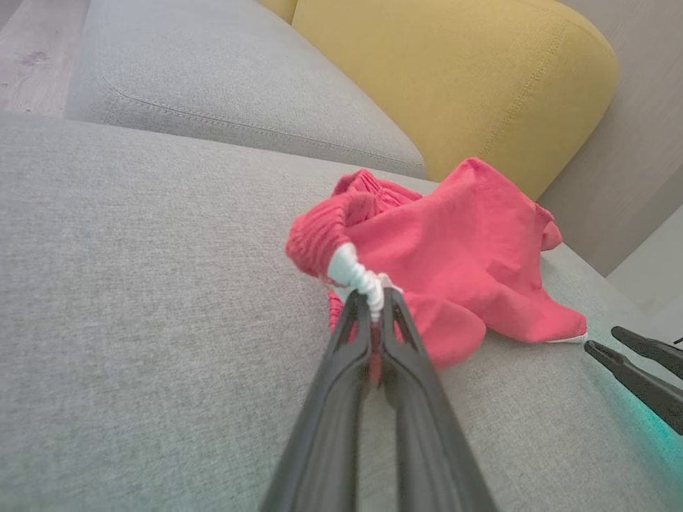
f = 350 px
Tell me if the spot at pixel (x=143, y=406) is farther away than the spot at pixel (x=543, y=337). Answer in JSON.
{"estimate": false}
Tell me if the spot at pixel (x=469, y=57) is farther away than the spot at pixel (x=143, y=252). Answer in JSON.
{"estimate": true}
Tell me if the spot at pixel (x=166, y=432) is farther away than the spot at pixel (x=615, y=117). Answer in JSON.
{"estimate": false}
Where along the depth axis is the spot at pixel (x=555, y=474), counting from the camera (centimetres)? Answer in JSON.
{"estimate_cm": 17.3}
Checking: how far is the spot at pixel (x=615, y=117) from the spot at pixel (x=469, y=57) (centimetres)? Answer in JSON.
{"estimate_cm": 36.1}
